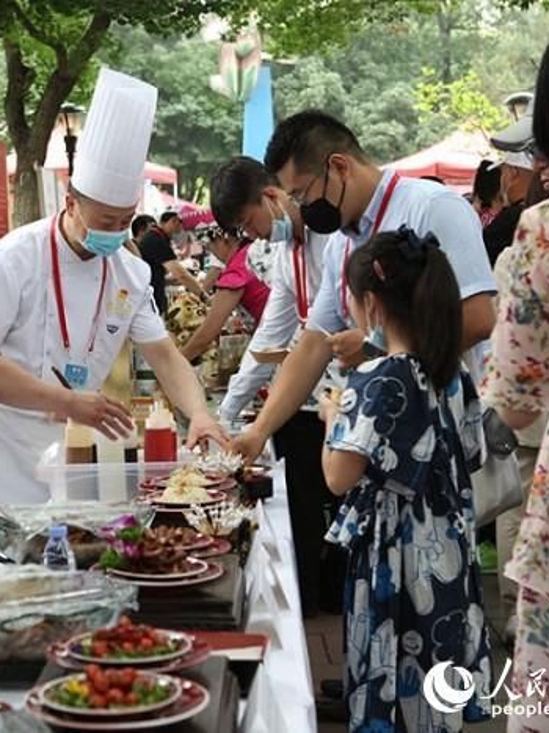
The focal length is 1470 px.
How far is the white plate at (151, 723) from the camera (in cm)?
190.2
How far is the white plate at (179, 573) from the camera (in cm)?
274.4
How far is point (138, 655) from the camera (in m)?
2.11
